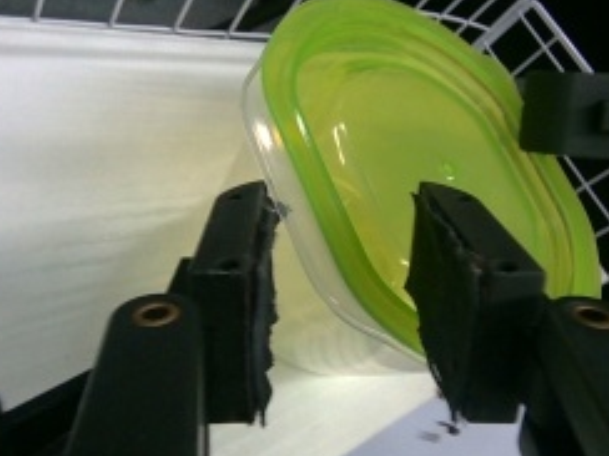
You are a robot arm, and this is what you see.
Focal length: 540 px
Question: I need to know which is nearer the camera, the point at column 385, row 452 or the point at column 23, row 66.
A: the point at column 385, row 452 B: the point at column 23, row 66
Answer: B

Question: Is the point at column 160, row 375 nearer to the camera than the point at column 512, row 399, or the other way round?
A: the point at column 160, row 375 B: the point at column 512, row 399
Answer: A

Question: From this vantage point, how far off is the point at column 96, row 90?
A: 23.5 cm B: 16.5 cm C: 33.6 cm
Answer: B

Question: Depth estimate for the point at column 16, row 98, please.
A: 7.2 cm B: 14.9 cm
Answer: B

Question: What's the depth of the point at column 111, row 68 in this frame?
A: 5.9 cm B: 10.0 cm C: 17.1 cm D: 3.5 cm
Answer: C

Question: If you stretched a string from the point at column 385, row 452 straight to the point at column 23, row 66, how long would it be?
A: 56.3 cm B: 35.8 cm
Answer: B

